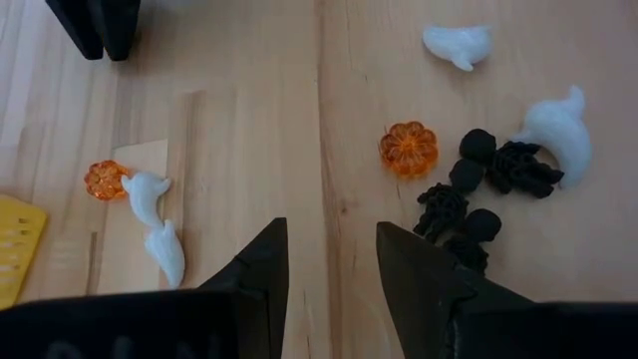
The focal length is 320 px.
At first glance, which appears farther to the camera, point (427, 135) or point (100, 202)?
point (100, 202)

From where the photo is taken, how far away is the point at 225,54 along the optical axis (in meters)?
0.184

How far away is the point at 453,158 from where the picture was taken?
0.433 ft

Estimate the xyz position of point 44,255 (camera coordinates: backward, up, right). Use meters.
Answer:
(-0.199, -0.046, -0.172)

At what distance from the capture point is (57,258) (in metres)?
0.195

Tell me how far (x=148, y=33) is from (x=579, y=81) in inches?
9.34

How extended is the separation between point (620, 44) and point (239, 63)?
16.9 cm

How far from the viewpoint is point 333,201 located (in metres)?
0.145

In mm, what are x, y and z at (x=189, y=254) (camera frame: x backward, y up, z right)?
(-164, -37, -67)

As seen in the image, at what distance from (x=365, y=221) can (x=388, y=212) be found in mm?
10

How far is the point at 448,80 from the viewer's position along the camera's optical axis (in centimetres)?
13.9

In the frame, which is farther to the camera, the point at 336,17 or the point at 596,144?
the point at 336,17

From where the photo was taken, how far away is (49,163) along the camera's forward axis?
216 mm

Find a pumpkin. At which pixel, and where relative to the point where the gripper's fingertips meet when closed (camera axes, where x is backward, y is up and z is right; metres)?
(409,148), offset (-0.021, 0.033, 0.025)

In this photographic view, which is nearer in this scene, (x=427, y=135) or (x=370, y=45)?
(x=427, y=135)

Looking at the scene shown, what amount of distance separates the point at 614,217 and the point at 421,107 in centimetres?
7.9

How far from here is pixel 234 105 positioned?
0.174 metres

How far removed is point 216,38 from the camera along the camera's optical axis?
189mm
